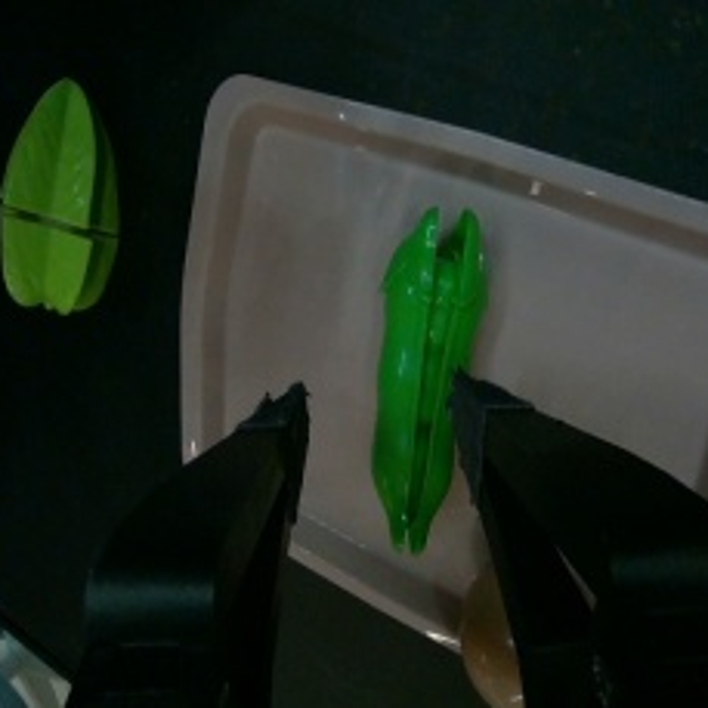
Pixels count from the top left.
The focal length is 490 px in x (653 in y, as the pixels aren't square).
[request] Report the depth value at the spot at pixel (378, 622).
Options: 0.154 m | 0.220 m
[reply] 0.220 m
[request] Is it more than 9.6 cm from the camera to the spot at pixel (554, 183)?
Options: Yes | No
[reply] Yes
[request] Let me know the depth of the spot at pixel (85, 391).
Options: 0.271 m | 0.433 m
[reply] 0.271 m
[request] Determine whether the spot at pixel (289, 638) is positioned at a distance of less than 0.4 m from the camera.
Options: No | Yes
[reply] Yes
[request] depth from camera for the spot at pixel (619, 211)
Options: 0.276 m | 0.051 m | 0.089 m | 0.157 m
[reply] 0.157 m
